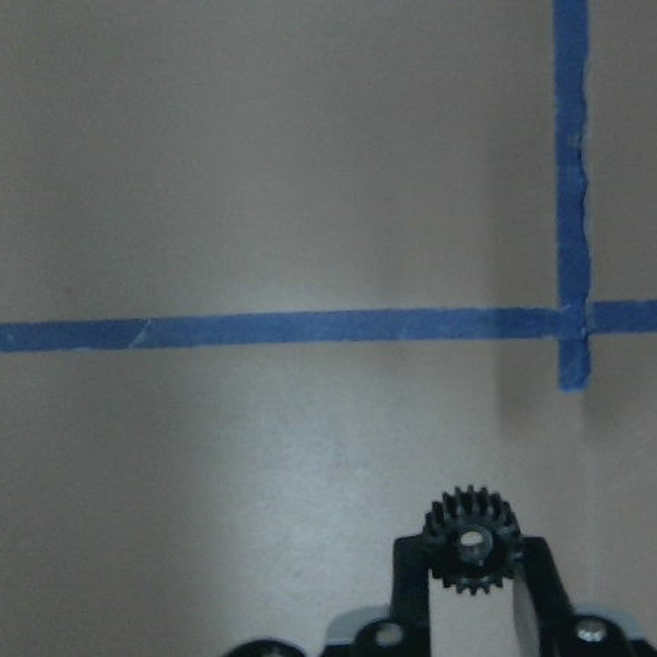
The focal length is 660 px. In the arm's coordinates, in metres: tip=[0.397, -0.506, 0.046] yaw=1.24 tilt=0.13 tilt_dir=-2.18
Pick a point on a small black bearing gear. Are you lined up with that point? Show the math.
Small black bearing gear: at (472, 539)
Spot straight below the gripper: (469, 579)
Gap right in the picture ≈ 0.001 m
Gap up in the picture ≈ 0.009 m
Picture right, in the arm's axes = (cos(yaw), sin(yaw)) = (cos(1.24), sin(1.24)) = (0.325, 0.946)
Picture up, in the arm's axes = (-sin(yaw), cos(yaw)) = (-0.946, 0.325)
Move = gap right × picture right + gap up × picture up = 0.001 × (0.325, 0.946) + 0.009 × (-0.946, 0.325) = (-0.008, 0.004) m
New position = tip + move = (0.397, -0.506) + (-0.008, 0.004) = (0.389, -0.502) m
Length of the move = √((-0.008)² + 0.004²) = 0.009 m
Lined up (within 0.02 m)? 0.009 < 0.02, so yes
